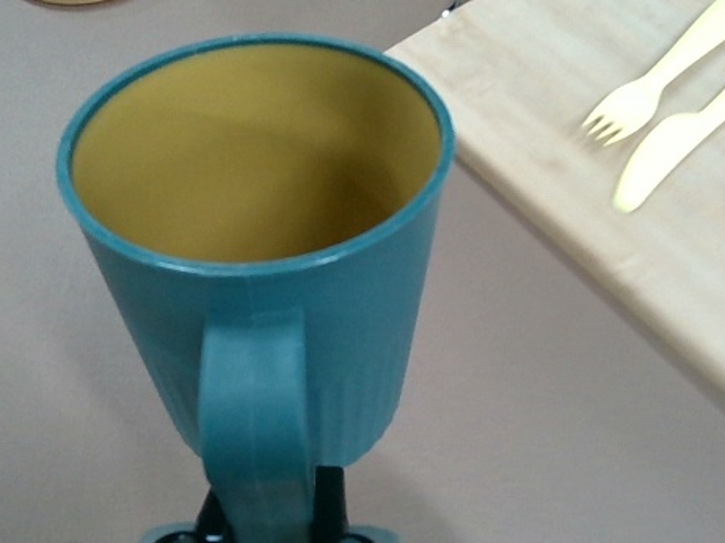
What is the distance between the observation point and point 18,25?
1.266 ft

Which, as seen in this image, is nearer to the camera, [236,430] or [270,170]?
[236,430]

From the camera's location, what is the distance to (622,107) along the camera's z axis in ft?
1.15

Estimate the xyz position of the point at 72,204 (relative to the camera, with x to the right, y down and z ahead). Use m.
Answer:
(-0.055, -0.013, 0.112)

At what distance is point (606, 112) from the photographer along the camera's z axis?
1.149 ft

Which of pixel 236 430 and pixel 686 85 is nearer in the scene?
pixel 236 430

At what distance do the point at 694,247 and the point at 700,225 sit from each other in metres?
0.01

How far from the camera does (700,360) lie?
11.64 inches

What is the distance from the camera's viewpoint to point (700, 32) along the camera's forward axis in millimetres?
380

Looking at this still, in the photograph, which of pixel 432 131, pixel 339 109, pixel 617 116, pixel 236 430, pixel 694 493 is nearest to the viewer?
pixel 236 430

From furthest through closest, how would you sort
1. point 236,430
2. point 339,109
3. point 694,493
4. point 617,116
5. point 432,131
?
point 617,116 > point 694,493 > point 339,109 > point 432,131 > point 236,430

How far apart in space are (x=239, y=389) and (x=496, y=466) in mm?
209

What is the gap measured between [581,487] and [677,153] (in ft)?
0.61

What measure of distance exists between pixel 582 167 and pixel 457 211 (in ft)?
0.23

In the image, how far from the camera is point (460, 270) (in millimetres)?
321

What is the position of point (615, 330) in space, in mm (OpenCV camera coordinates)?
(126, 30, 311)

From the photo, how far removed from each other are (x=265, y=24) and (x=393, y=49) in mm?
90

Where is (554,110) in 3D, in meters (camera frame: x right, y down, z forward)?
(0.107, -0.090, 0.354)

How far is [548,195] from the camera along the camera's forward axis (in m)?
0.33

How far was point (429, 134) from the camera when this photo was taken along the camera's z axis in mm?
134

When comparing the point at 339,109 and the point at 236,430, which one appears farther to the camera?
the point at 339,109

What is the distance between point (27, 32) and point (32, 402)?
25.1 cm

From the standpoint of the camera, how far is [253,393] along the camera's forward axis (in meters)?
0.10
